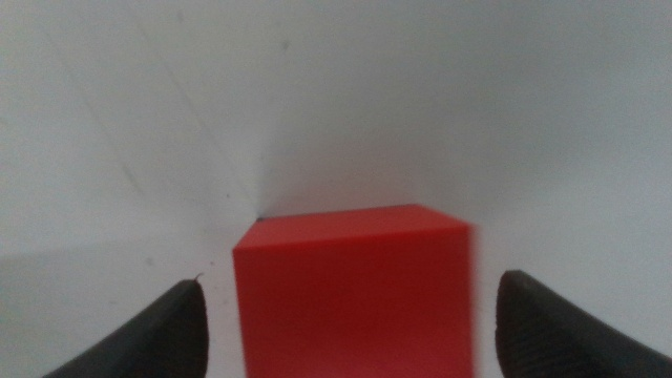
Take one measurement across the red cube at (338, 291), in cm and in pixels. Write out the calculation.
True size ≈ 6.1 cm
Endpoints: (237, 291), (473, 291)
Size in pixels = 473 - 237 = 236 px
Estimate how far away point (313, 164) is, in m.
0.148
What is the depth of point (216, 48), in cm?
14.3
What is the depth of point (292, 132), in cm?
14.7
